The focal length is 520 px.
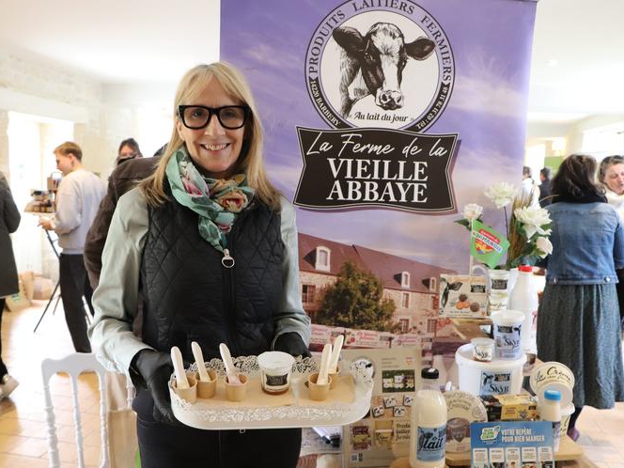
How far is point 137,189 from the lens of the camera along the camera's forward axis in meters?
1.24

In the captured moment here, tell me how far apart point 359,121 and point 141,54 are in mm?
4424

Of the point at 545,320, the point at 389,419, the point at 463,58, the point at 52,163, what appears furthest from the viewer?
the point at 52,163

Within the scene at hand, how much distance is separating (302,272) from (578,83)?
6.41m

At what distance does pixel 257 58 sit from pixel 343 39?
342 mm

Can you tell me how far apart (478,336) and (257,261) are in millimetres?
1108

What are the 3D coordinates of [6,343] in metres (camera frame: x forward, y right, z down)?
(4.44, -2.62, 0.94)

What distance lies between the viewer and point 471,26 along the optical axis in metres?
2.04

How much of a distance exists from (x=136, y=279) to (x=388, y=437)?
95 cm

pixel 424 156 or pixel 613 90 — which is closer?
pixel 424 156

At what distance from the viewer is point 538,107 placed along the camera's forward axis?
737 cm

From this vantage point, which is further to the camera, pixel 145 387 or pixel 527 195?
pixel 527 195

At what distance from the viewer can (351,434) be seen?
5.40 ft

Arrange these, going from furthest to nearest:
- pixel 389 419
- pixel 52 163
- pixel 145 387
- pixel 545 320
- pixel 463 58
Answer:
pixel 52 163 > pixel 545 320 > pixel 463 58 > pixel 389 419 > pixel 145 387

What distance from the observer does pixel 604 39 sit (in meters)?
4.79

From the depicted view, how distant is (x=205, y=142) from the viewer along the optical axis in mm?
1222

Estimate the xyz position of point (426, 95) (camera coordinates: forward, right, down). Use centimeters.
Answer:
(207, 46, -56)

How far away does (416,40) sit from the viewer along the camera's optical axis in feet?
6.68

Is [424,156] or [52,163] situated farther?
[52,163]

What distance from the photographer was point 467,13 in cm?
203

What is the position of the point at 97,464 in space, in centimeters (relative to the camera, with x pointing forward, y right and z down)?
(263, -109, 117)

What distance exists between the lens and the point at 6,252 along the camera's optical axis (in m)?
3.24

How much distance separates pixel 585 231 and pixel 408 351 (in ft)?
4.75
